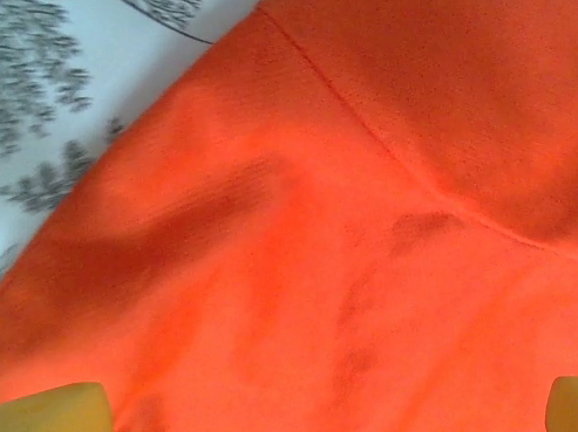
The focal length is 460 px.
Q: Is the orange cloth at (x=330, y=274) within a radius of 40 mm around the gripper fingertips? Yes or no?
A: no
